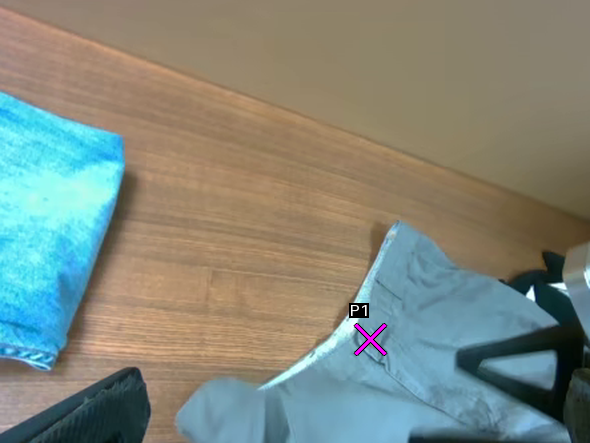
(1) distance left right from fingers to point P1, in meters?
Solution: Right by 0.013 m
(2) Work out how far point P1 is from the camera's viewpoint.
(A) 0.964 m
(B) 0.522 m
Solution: B
